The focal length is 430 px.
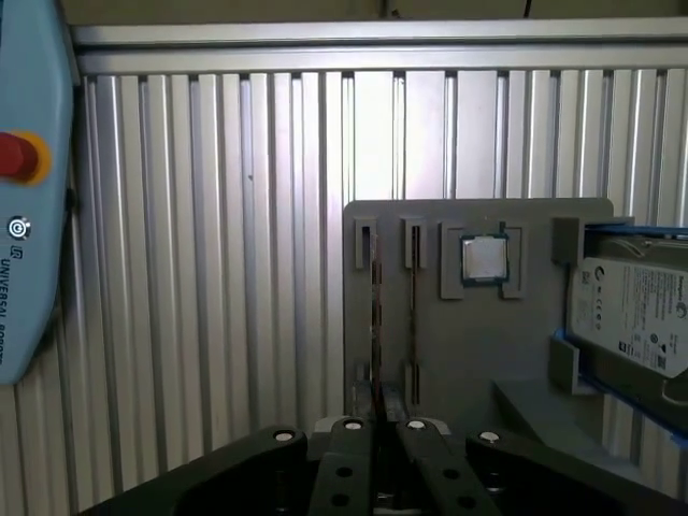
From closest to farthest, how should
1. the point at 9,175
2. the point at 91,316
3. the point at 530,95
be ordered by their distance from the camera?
the point at 9,175 < the point at 530,95 < the point at 91,316

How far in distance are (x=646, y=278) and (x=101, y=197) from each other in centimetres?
37.8

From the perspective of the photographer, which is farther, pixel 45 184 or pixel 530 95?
pixel 530 95

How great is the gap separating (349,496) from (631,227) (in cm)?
25.3

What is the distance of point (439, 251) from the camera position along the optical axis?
320 millimetres

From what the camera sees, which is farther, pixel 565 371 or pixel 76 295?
pixel 76 295

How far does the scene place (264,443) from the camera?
10.0 centimetres

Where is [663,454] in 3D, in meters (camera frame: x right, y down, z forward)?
(0.261, 0.157, 0.344)

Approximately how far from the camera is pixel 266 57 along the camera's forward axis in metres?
0.32

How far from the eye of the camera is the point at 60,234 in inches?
11.94

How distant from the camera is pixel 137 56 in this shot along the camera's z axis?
1.053 ft

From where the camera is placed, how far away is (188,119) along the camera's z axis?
1.065 feet

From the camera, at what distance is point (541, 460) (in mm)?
92

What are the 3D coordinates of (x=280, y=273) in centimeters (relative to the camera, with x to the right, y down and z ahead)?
(-5.1, 0.9, 33.3)

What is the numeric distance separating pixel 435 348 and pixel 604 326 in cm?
11.7

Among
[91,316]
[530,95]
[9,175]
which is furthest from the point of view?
[91,316]

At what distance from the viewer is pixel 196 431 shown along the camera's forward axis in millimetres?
347

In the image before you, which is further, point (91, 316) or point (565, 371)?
point (91, 316)

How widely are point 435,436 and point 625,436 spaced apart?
1.086ft

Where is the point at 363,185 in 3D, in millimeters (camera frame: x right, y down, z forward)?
(15, -59, 325)

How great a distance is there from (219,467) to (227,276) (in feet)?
0.84

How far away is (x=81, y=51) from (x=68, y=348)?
235mm

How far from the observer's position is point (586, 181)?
0.32m
